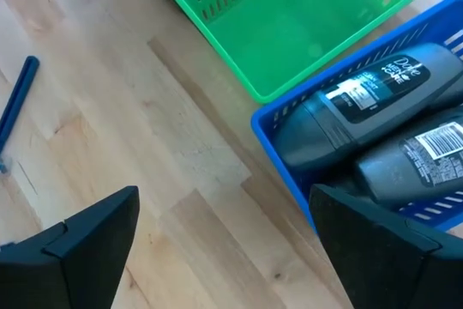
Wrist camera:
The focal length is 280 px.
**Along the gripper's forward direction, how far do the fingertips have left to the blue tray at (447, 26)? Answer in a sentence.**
Ignoring sideways offset, the blue tray at (447, 26) is ahead of the fingertips along the gripper's pointing direction by 0.102 m.

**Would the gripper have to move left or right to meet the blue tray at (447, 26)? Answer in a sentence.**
From the hand's current position, the blue tray at (447, 26) is to the right.

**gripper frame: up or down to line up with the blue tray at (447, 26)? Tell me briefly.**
Go up.

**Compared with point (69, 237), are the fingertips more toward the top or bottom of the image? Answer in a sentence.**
The fingertips are nearer the top of the image than point (69, 237).

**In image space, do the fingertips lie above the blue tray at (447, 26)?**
No.

